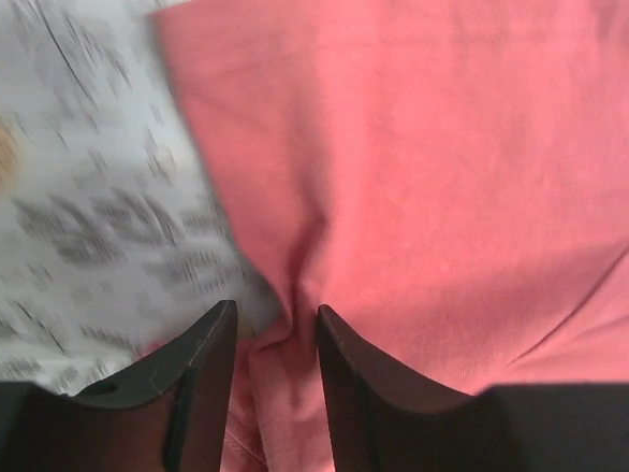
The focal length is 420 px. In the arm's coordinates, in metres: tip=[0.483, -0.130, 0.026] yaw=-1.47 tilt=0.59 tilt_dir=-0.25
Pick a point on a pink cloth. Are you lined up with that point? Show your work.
Pink cloth: at (418, 158)
Where the gripper would land: (268, 303)
Error right in the picture ≈ 0.053 m
Error up in the picture ≈ 0.052 m
Picture right, in the arm's axes = (cos(yaw), sin(yaw)) = (cos(-1.47), sin(-1.47)) = (0.101, -0.995)
Picture up, in the arm's axes = (-sin(yaw), cos(yaw)) = (0.995, 0.101)
Move = error right × picture right + error up × picture up = 0.053 × (0.101, -0.995) + 0.052 × (0.995, 0.101) = (0.057, -0.047) m
Target = tip + move = (0.483, -0.130) + (0.057, -0.047) = (0.540, -0.177) m
Length of the move = √(0.057² + (-0.047)²) = 0.074 m
Lined up (within 0.02 m)? 0.074 ≥ 0.02, so no
